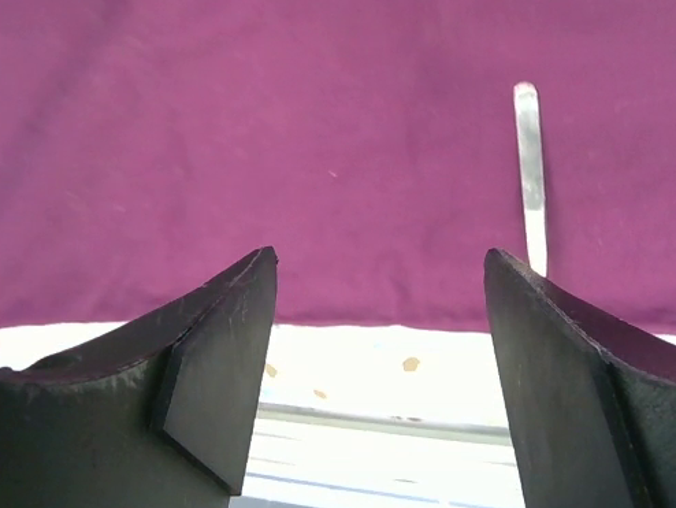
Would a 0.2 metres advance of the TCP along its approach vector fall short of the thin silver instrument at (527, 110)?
nope
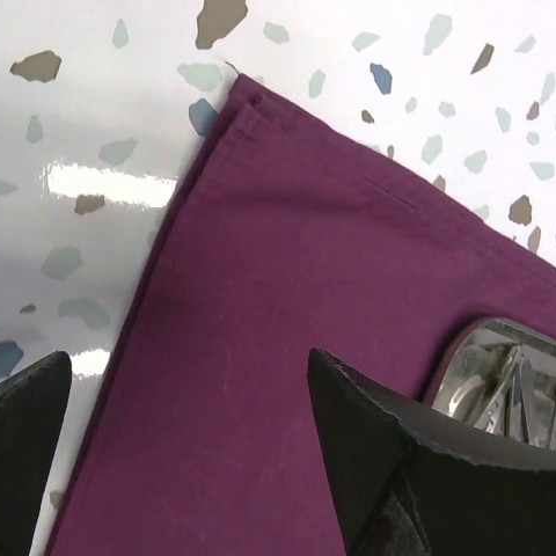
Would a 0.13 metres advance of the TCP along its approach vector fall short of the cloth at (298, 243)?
nope
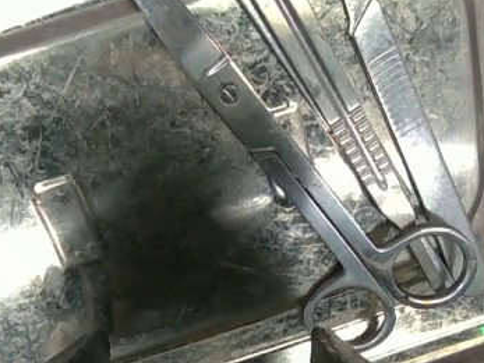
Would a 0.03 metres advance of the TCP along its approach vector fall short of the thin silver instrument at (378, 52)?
yep
